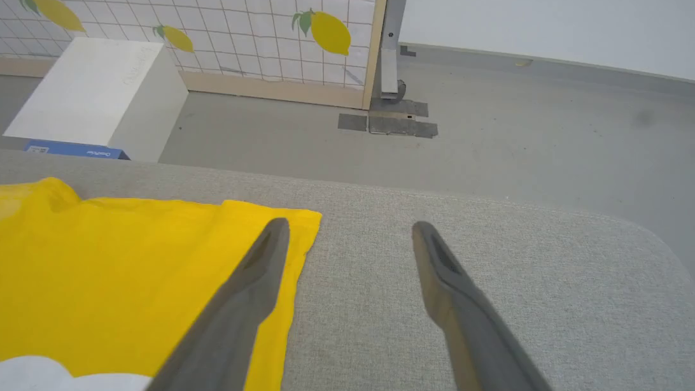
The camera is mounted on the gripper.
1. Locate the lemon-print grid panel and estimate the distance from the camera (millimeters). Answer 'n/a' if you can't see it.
(185,9), 615 mm
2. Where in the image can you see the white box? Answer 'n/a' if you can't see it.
(97,98)
